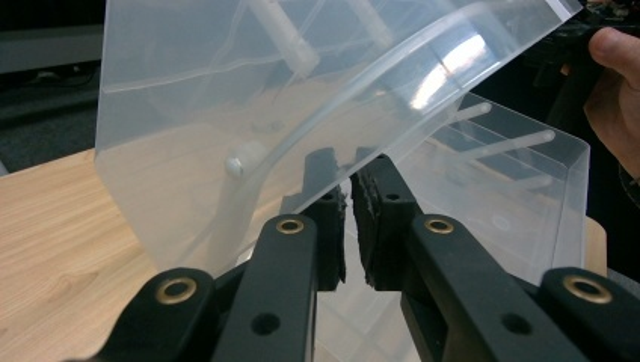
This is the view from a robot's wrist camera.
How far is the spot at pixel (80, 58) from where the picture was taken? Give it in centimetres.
Around 148.2 cm.
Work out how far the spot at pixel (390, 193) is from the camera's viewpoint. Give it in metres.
Approximately 0.086 m.
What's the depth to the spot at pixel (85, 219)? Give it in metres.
It's about 0.334 m away.
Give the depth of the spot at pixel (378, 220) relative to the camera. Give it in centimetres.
Maybe 8.4 cm.
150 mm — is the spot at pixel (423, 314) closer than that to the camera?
yes
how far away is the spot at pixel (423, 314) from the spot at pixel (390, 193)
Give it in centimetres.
About 3.0 cm, straight-line.
